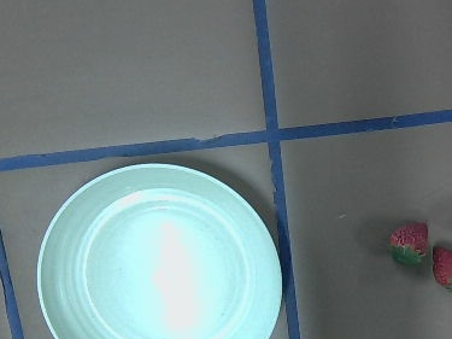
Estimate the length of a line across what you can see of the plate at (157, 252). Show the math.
Actual size ≈ 19.7 cm
Edge pixels: (39, 260), (281, 296)
Size in the image = √((281 − 39)² + (296 − 260)²) = 245 px
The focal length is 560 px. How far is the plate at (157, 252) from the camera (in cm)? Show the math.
Distance from the camera = focal length × actual size / size in the image = 560 × 19.7 / 245 = 45.0 cm
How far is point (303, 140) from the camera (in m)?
0.459
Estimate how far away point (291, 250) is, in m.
0.477
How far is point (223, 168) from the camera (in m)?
0.462
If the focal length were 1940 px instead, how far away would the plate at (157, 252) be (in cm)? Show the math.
Distance from the camera = focal length × actual size / size in the image = 1940 × 19.7 / 245 = 156.0 cm
